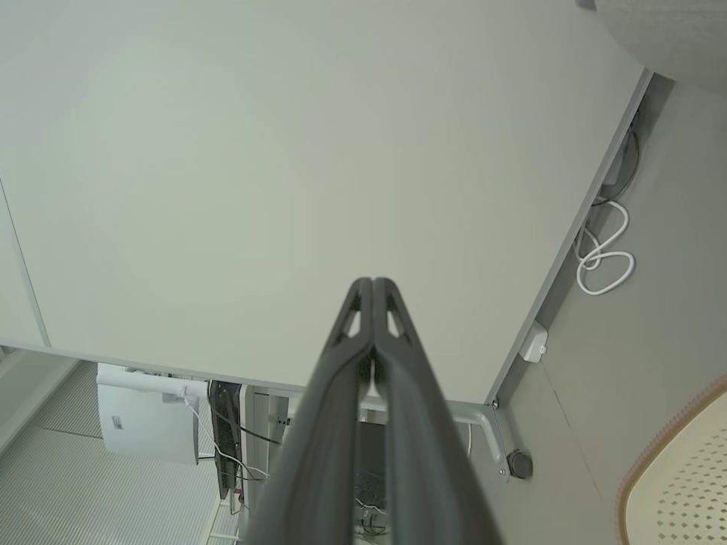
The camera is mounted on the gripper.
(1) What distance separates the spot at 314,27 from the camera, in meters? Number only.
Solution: 0.576
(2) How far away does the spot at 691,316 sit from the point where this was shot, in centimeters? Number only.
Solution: 52.6
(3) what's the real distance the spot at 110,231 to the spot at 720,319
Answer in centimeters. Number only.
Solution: 107.6
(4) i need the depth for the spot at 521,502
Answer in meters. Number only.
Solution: 0.904
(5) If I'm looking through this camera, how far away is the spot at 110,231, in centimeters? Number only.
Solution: 77.4
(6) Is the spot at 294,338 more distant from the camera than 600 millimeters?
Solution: yes
